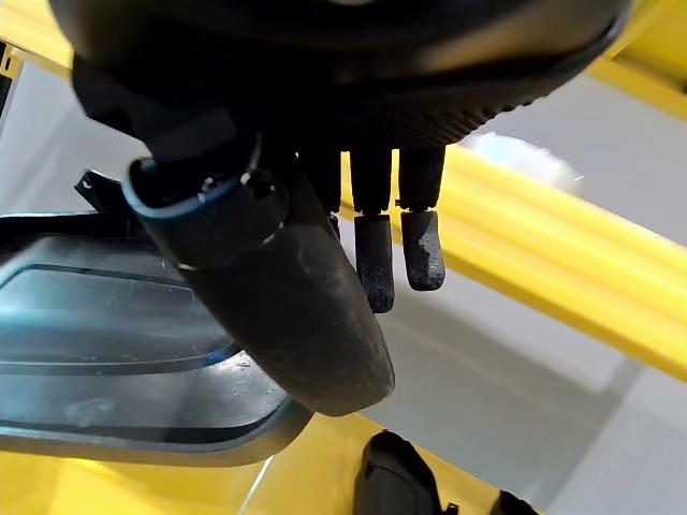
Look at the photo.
### What depth does the camera see the spot at <516, 260> at? Give it in metres. Answer in JSON.
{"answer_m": 0.192}

### Tell me by how much the spot at <66, 393> is farther from the camera than the spot at <291, 193>. Give it in metres. Answer in JSON.
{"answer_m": 0.105}

### Measure how far the spot at <267, 243> and the spot at <66, 393> are from each other. Give it in metres. Answer in JSON.
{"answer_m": 0.181}

